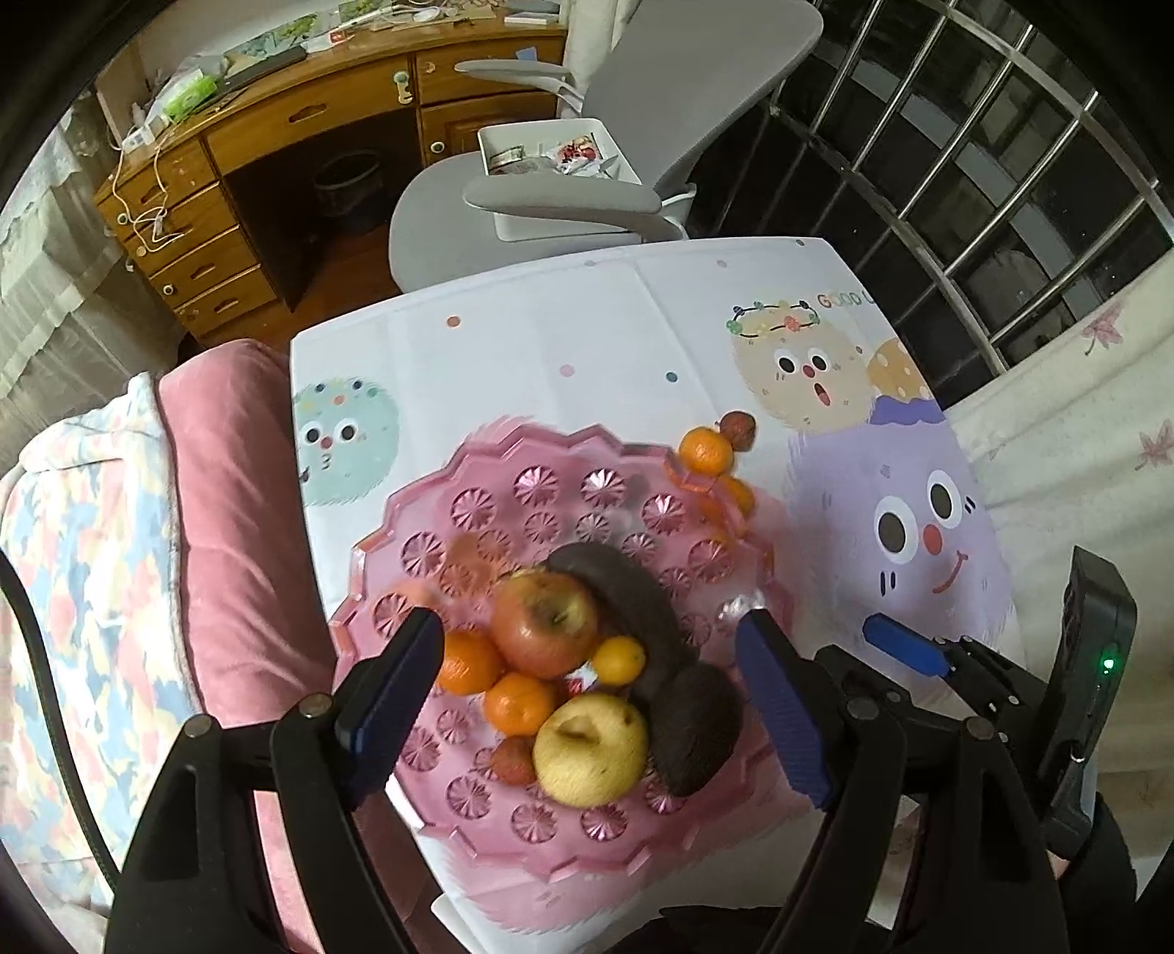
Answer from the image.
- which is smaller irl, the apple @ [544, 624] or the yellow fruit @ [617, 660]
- the yellow fruit
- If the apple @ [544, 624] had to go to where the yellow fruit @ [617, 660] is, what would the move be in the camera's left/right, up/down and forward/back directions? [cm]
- 4.3 centimeters to the right, then 2.7 centimeters down, then 1.2 centimeters forward
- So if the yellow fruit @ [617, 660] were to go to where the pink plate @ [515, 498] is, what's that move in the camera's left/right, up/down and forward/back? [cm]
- 6.5 centimeters to the left, then 9.8 centimeters up, then 3.0 centimeters forward
